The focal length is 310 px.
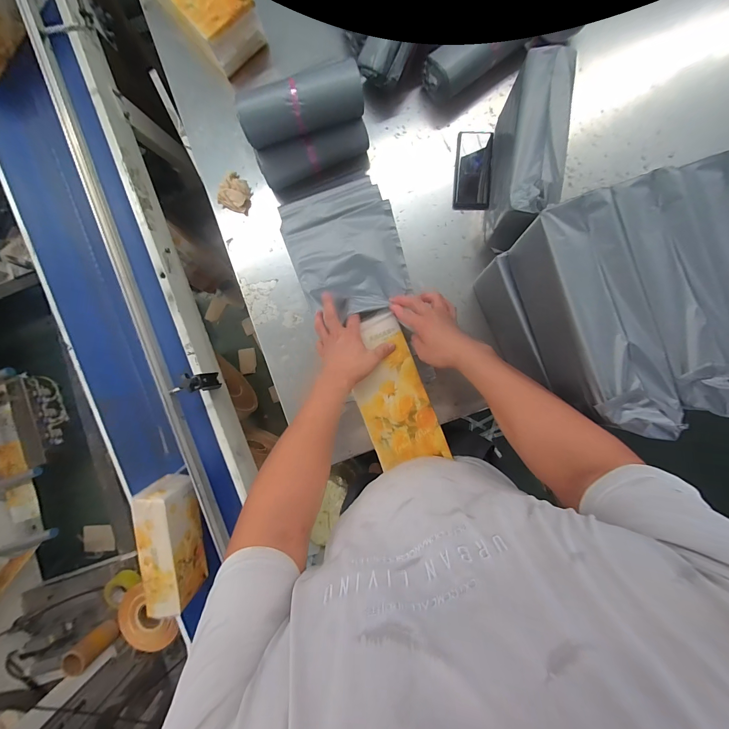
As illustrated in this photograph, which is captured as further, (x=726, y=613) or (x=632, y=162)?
(x=632, y=162)

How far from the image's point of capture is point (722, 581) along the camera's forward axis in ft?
0.589

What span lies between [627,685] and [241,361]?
65.09 inches

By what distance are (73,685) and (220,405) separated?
54.69 inches

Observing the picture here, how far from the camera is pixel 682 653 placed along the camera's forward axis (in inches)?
6.07

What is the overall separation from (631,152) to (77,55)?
1.424m

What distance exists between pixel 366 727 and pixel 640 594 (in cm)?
17.2

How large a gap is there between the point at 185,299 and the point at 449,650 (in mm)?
989

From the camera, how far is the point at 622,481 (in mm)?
296

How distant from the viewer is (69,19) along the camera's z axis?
84.2cm

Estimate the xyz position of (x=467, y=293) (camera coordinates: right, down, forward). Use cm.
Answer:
(23.0, -15.9, 67.9)

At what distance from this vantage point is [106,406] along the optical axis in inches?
36.11

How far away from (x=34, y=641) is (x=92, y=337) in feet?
4.800

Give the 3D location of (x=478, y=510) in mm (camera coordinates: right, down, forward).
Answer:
(107, 137, 287)

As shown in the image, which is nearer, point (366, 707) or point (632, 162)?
point (366, 707)

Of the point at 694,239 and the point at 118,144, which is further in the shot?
the point at 118,144

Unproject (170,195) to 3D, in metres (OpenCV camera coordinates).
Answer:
(-0.933, -0.814, 1.469)

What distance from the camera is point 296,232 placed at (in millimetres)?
709

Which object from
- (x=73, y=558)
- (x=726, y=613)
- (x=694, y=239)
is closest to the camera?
(x=726, y=613)

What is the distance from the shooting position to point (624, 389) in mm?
384

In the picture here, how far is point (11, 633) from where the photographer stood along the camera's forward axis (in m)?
1.336

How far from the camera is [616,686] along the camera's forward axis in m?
0.147

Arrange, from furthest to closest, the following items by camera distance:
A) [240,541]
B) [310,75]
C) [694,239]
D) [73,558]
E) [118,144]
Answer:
[73,558] > [118,144] > [310,75] > [694,239] > [240,541]
